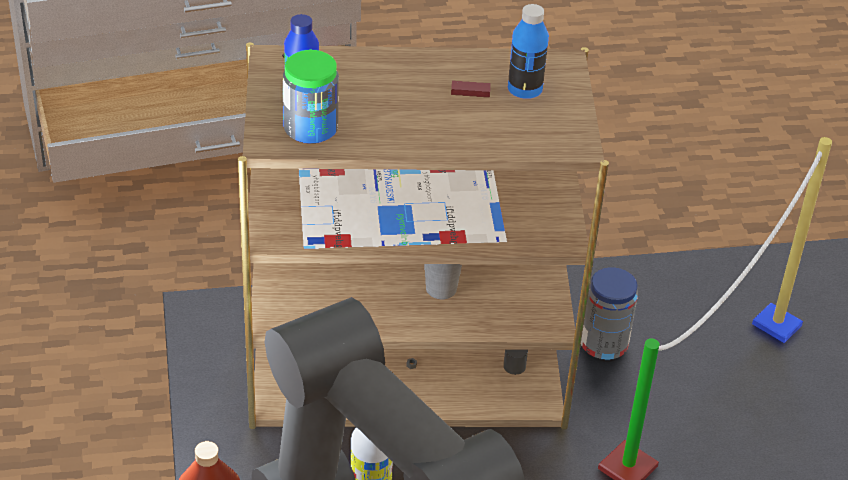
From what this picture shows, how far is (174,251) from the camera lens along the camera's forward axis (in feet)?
12.851

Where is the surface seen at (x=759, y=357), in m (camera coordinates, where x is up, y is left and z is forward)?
(-0.198, -0.565, 2.854)

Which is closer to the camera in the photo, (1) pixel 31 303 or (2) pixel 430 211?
(2) pixel 430 211

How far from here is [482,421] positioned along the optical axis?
8.875 ft

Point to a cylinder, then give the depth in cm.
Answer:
(515, 361), 275.6 cm

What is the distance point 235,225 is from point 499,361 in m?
1.342

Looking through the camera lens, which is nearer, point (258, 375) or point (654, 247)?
point (258, 375)

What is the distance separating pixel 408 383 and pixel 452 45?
1951 mm

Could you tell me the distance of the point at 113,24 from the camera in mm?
3665

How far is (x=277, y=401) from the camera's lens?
8.900ft

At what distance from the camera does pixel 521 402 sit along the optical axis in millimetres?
2734

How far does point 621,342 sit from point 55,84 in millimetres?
1714

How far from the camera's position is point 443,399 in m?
2.731

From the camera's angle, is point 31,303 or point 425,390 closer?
point 425,390

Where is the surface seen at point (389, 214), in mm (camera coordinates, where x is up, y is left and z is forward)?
(38, 51, 2513)

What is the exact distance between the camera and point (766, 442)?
2.716m

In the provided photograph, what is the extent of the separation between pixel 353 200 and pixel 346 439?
0.404 metres

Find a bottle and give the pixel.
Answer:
[528, 54]

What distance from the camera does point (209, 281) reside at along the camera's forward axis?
3.850 meters
